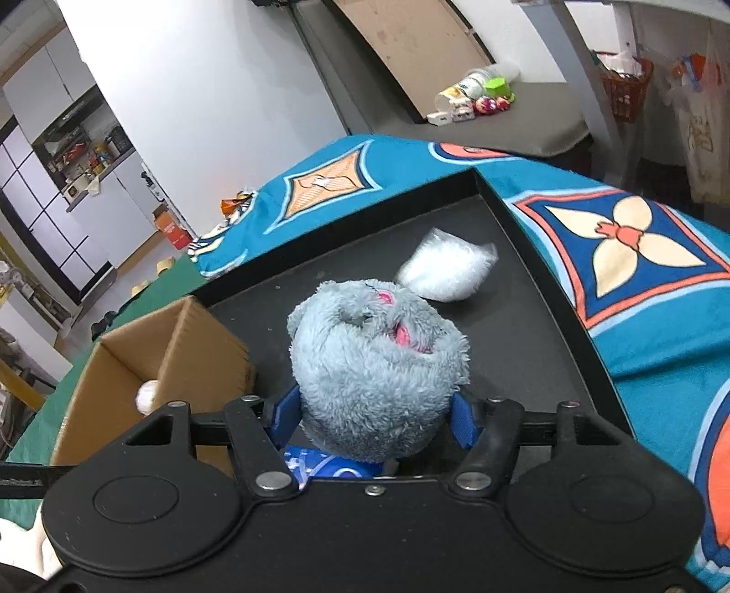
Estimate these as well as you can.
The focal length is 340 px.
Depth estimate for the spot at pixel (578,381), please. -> 0.180 m
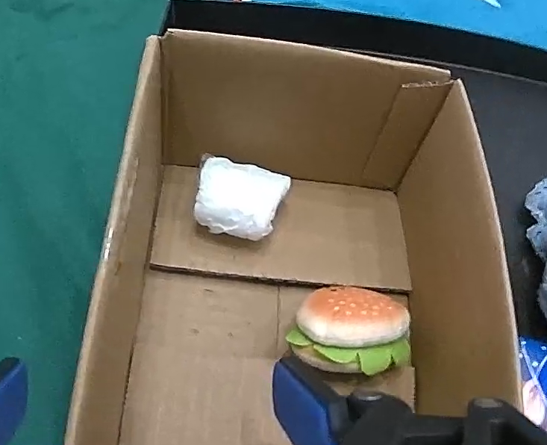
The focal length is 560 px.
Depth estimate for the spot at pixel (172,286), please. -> 0.276 m
